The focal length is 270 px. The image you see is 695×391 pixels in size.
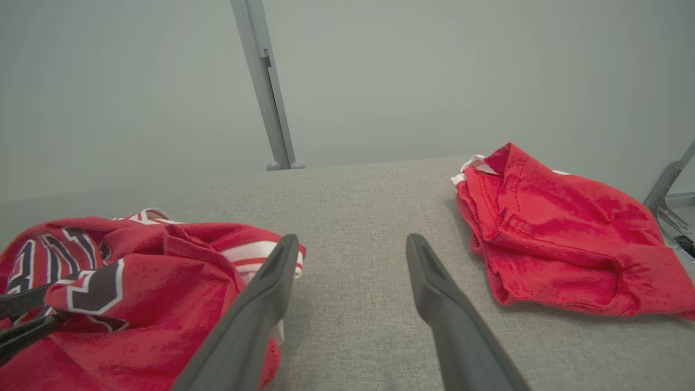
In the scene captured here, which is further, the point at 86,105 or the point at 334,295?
the point at 86,105

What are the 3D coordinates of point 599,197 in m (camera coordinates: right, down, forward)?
(0.240, -0.017, 0.243)

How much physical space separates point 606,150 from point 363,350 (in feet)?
2.809

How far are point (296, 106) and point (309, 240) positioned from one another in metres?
0.469

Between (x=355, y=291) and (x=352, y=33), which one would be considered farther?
(x=352, y=33)

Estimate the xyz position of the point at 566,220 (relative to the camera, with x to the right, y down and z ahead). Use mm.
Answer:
(186, 4, 219)

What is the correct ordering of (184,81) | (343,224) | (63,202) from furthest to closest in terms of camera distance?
1. (184,81)
2. (63,202)
3. (343,224)

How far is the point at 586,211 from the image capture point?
23.9 centimetres

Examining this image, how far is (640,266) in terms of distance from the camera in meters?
0.175

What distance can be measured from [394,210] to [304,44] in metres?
0.458

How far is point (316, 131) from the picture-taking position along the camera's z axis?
667mm

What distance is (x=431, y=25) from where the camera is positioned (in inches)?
20.75

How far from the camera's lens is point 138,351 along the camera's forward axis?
0.154 m

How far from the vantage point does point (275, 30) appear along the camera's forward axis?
1.786 ft

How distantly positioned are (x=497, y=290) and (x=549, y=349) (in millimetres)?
48

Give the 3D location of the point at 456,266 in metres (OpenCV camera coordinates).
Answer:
(0.096, 0.044, 0.229)

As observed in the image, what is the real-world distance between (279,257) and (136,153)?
85.2 cm

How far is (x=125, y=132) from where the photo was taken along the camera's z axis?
0.687 meters

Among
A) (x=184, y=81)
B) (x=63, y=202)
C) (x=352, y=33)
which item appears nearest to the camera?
(x=63, y=202)

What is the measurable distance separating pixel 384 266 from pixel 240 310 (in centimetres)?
17.5

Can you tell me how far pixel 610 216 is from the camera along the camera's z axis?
23.6cm

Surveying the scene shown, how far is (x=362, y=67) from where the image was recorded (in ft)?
1.898

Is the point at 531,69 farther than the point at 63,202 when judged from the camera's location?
Yes
